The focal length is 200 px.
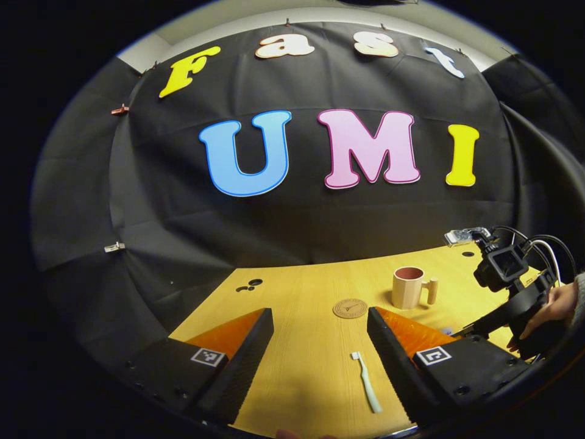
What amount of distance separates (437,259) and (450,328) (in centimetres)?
42.8

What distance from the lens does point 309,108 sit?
552 millimetres

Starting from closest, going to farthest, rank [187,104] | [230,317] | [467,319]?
[467,319], [230,317], [187,104]

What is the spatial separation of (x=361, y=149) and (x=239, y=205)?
18.42 inches

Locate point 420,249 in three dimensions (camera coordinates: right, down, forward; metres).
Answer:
(0.542, 0.143, 0.693)

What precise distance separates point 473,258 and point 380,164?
0.59 meters

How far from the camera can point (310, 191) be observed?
2.103ft

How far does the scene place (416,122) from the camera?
533 millimetres

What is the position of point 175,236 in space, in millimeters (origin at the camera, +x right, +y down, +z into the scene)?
(-474, 74, 684)

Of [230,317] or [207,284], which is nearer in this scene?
[230,317]

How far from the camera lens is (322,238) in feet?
2.34

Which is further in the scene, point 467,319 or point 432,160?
point 432,160

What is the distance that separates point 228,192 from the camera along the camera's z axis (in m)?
0.64

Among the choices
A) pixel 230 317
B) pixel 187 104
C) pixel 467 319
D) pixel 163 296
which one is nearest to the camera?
pixel 467 319

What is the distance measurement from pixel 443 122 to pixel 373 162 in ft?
1.29

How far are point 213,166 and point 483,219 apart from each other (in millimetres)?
1194

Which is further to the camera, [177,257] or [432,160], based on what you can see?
[177,257]

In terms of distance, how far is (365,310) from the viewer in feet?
1.43

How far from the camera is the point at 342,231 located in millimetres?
696

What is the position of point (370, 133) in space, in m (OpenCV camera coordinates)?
(0.253, -0.334, 0.565)

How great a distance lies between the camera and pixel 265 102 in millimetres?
548

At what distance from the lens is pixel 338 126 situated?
564 mm

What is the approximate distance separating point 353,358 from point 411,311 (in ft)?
0.72
